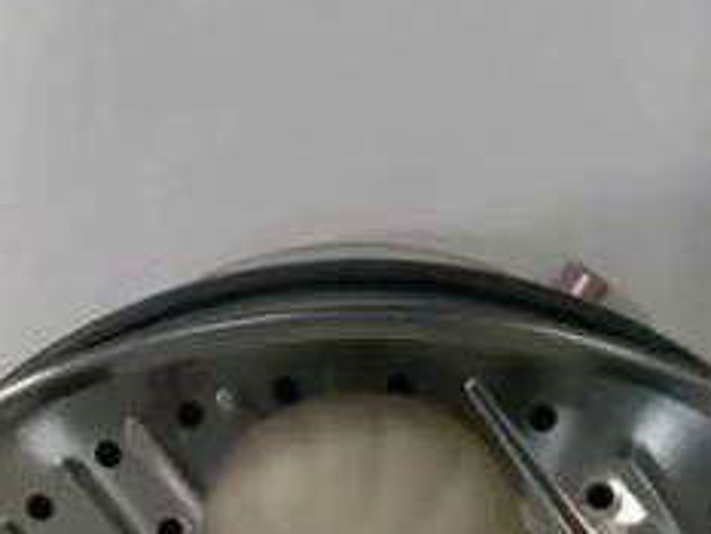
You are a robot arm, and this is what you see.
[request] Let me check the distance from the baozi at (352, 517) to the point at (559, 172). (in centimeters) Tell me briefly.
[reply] Straight line: 21.3 centimetres.
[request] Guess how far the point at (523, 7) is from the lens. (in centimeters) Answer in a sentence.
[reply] The camera is 38.3 centimetres from the point at (523, 7).
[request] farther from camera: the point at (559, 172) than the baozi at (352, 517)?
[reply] yes
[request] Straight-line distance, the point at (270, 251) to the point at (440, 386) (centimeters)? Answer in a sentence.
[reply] The distance is about 15.8 centimetres.
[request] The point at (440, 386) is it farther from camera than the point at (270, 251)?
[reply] no
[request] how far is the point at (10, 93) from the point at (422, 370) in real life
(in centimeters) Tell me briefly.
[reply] About 22.2 centimetres.
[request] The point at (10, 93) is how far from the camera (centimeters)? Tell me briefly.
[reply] 38.0 centimetres from the camera.
